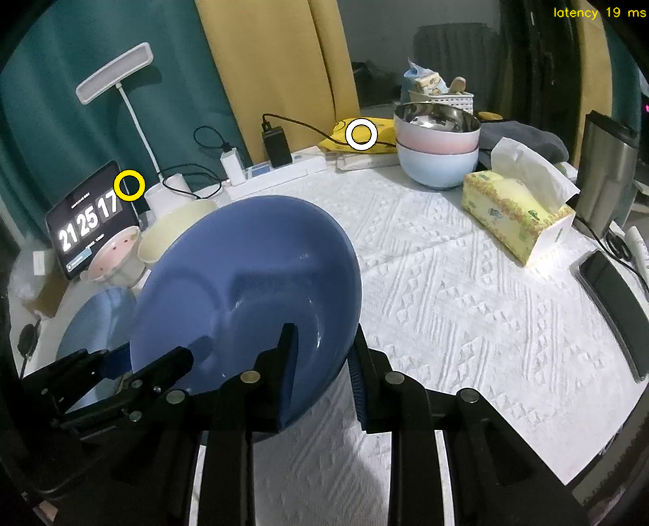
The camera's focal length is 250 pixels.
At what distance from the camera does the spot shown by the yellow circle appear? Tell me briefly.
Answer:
I'd estimate 43.1cm.
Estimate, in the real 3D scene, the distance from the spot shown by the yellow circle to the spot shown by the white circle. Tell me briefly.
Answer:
About 51.6cm apart.
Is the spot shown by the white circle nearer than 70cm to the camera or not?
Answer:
Yes.
